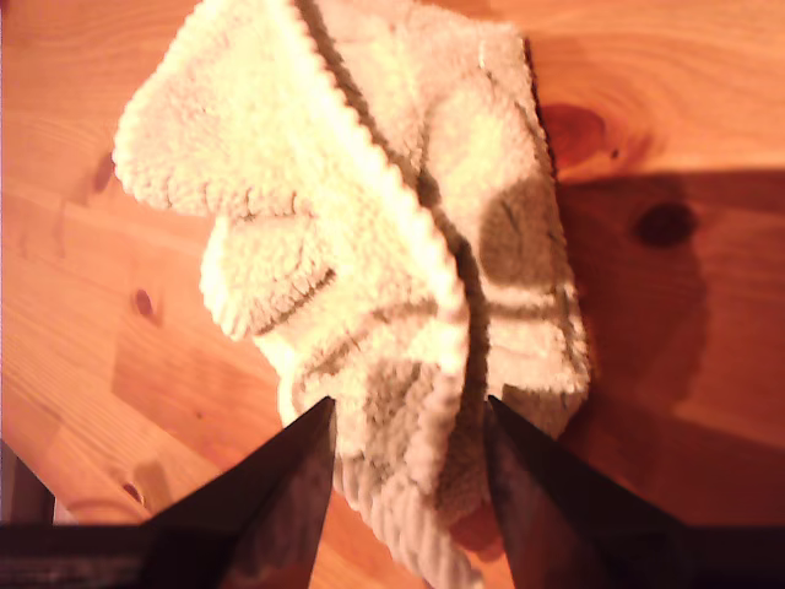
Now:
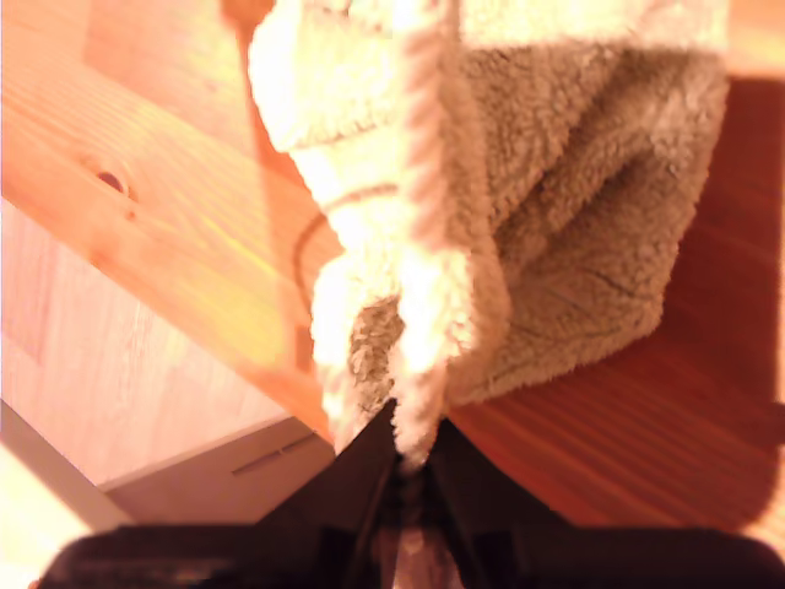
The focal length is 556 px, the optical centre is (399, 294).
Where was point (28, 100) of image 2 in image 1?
[77, 421]
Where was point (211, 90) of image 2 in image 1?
[197, 415]
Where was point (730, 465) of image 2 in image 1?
out of view
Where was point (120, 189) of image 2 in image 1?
[139, 499]
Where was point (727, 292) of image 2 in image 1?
out of view
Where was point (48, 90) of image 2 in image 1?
[90, 414]
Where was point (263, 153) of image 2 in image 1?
hidden
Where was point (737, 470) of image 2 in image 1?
out of view
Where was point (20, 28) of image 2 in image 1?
[71, 364]
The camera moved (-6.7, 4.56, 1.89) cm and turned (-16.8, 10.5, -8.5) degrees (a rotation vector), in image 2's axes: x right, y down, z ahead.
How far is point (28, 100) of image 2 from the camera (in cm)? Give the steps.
In image 1: (77, 421)
Lens distortion: small
Corrected for the turn = (77, 421) rotated by (16.8, -10.5, 8.5) degrees = (-77, 199)
Shift in x = -77 - 28 = -105 px
Pixels from centre = -77 - 399 = -476 px
Depth = (focal length * move right - pixels from centre * move ahead) / shift = (556 * (-6.7) - (-476) * 1.89) / (-105) = (-3725.2 - (-899.64)) / (-105) = -2825.56 / (-105) = 26.9 cm
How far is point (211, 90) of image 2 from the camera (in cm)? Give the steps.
In image 1: (197, 415)
Lens distortion: small
Corrected for the turn = (197, 415) rotated by (16.8, -10.5, 8.5) degrees = (70, 212)
Shift in x = 70 - 211 = -141 px
Pixels from centre = 70 - 399 = -329 px
Depth = (focal length * move right - pixels from centre * move ahead) / shift = (556 * (-6.7) - (-329) * 1.89) / (-141) = (-3725.2 - (-621.81)) / (-141) = -3103.39 / (-141) = 22.0 cm
